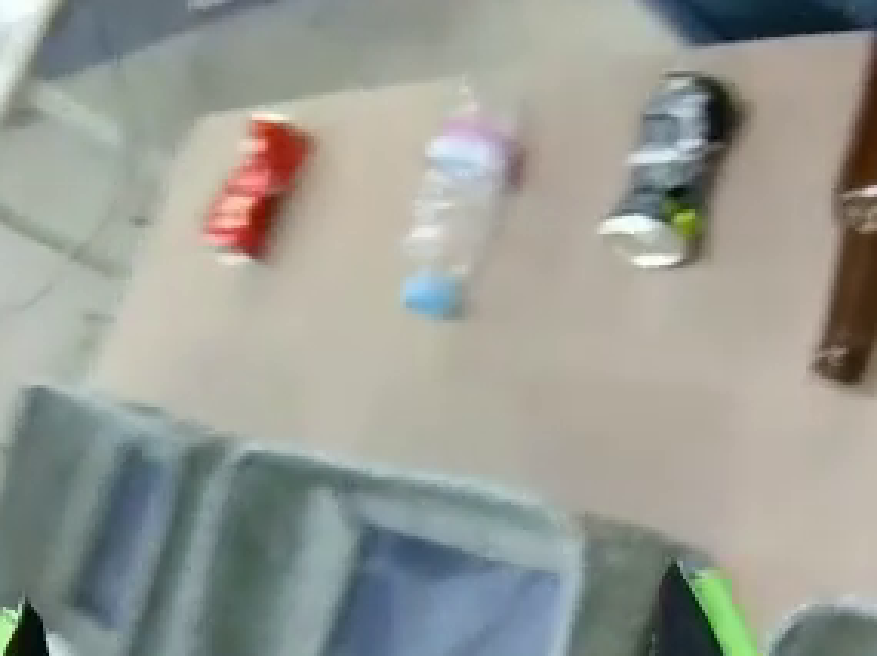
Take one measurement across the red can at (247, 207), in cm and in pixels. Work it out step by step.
Actual span ≈ 13.3 cm
Edges: (224, 258), (288, 121)
Span in the image = √((288 − 224)² + (258 − 121)²) = 151 px
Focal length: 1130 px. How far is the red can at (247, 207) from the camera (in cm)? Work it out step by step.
Depth = focal length × actual span / span in the image = 1130 × 13.3 / 151 = 99.5 cm
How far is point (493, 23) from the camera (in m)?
2.355
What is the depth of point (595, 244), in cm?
67.9
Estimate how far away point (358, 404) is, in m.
0.795
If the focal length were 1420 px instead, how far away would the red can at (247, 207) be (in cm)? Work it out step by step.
Depth = focal length × actual span / span in the image = 1420 × 13.3 / 151 = 125.1 cm
